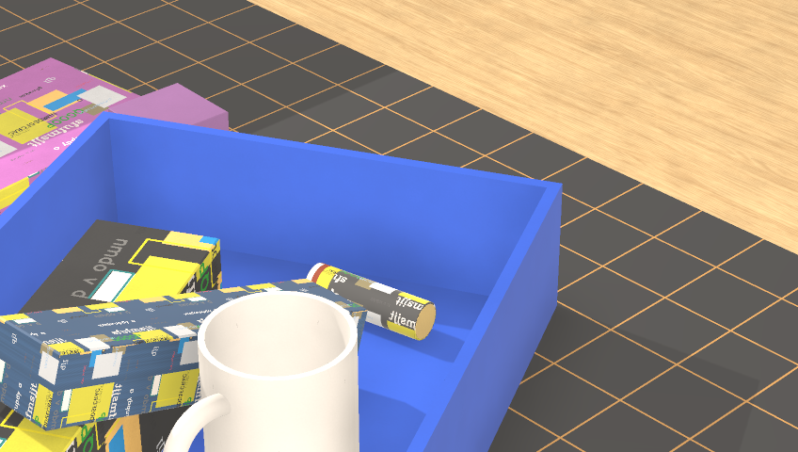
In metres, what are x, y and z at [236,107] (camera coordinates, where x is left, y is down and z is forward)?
(0.103, -0.075, 1.242)

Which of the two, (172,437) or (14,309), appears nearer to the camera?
(172,437)

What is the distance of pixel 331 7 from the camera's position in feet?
10.260

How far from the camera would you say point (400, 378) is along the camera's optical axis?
98.3 cm

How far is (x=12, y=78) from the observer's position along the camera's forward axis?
1.212 metres

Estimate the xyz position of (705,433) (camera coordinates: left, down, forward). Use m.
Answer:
(-0.148, 0.101, 0.948)

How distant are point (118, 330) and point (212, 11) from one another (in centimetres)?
55.4

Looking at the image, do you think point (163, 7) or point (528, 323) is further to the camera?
point (163, 7)

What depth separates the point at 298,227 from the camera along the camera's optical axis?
41.96 inches

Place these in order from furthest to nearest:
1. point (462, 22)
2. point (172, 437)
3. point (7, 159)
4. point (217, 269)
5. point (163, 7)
point (462, 22) > point (163, 7) > point (7, 159) > point (217, 269) > point (172, 437)

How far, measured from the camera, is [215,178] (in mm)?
1067

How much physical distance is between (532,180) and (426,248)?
2.90 inches

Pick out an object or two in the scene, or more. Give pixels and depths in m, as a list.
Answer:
- battery (379, 301): 1.011 m

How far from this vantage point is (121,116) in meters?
1.072

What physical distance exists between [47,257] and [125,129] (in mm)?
90

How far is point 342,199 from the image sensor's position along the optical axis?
3.436 feet

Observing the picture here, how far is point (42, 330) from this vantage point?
0.830m

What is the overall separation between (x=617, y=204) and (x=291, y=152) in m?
0.209
